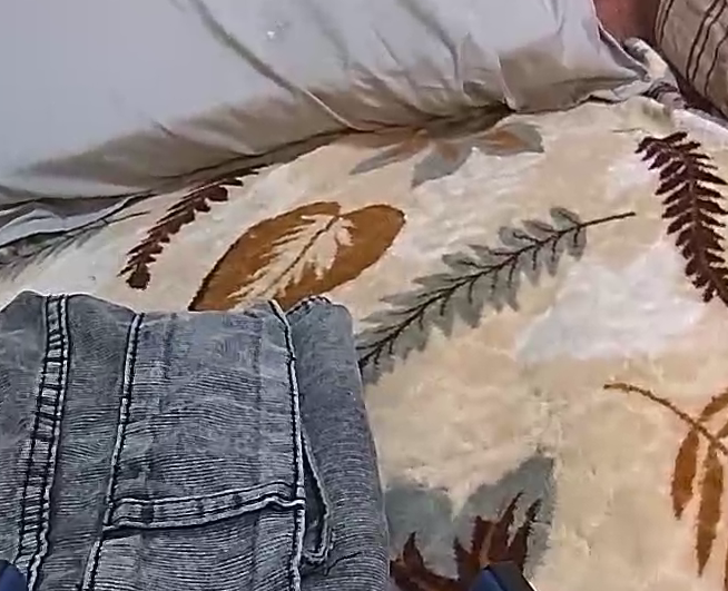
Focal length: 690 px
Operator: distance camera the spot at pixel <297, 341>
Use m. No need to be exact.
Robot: 0.31
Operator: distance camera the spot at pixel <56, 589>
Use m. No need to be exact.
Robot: 0.18
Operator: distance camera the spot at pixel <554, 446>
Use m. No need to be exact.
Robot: 0.27
